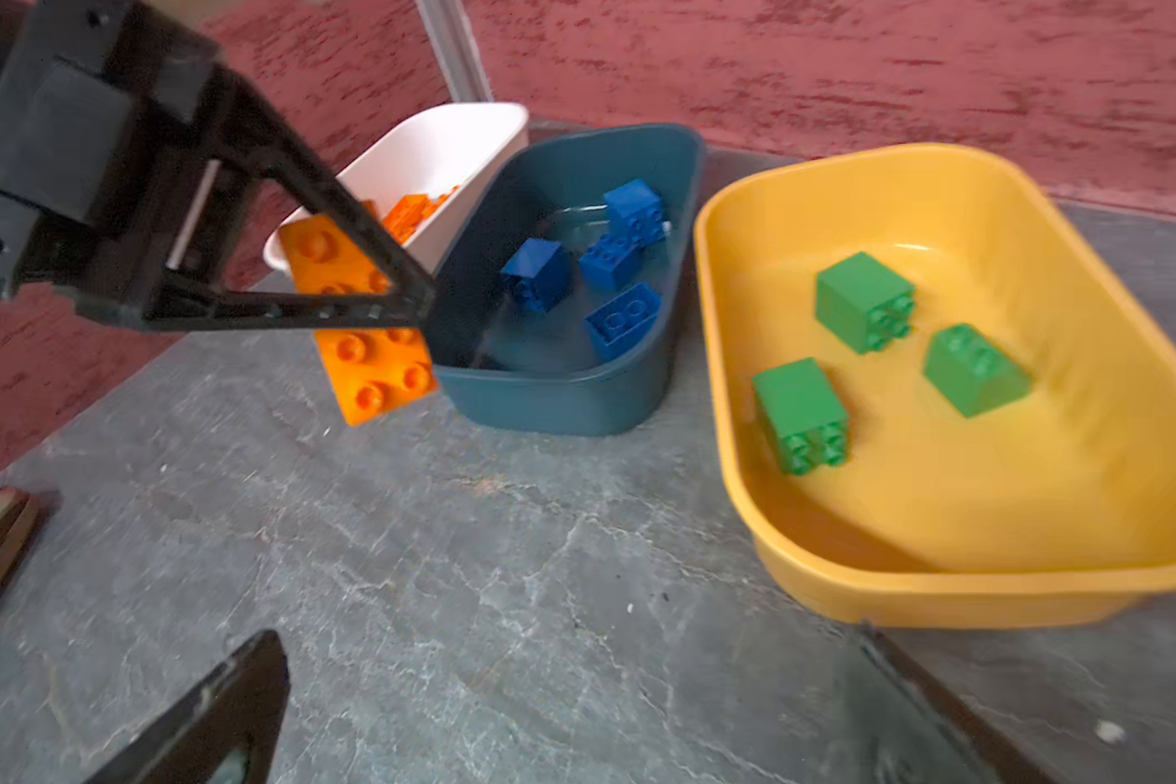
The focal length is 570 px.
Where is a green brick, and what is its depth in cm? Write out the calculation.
Position in the image: (801, 410)
Opposite edges: (763, 428), (843, 406)
Size in pixels = √((843 − 763)² + (428 − 406)²) = 83 px
Real size ≈ 3.7 cm
Distance = focal length × real size ÷ size in pixels = 570 × 3.7 ÷ 83 = 25.4 cm
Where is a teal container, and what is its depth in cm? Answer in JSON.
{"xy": [538, 389], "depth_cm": 29.5}
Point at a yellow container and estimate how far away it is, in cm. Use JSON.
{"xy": [1063, 505], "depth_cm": 24.0}
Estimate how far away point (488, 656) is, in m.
0.27
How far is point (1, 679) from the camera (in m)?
0.34
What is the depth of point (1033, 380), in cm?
27.7
